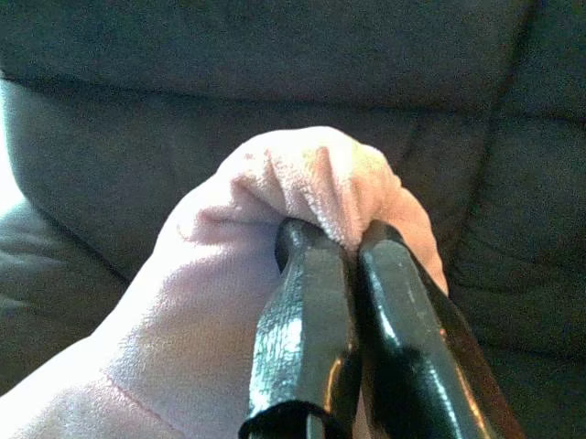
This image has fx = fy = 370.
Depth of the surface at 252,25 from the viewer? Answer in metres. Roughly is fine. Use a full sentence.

Seen from the camera, the surface at 252,25 lies at a depth of 0.37 metres.

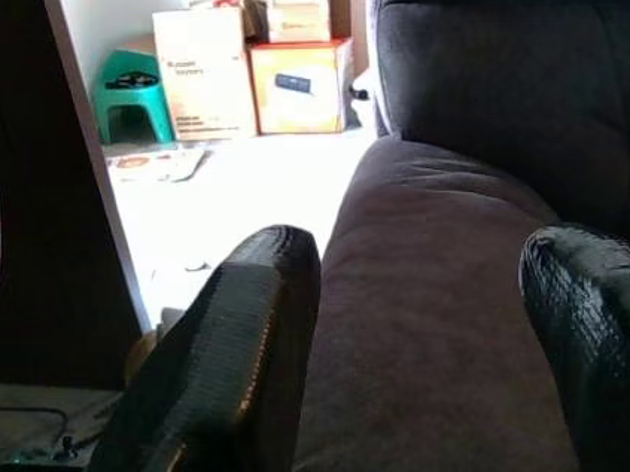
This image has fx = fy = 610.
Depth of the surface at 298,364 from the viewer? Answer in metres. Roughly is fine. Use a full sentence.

Seen from the camera, the surface at 298,364 lies at a depth of 0.08 metres.

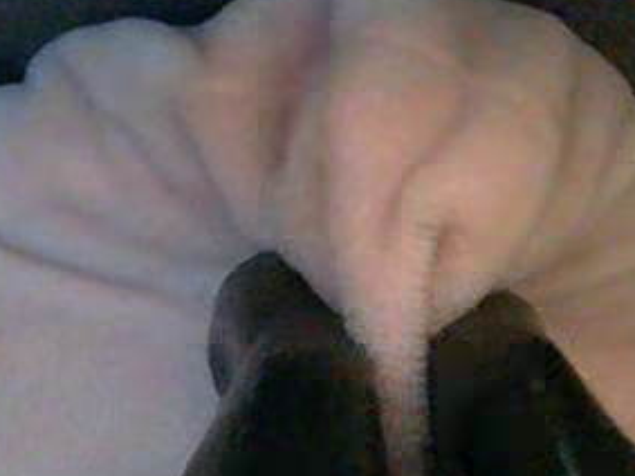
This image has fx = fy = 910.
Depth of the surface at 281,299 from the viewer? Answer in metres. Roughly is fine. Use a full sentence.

Seen from the camera, the surface at 281,299 lies at a depth of 0.08 metres.

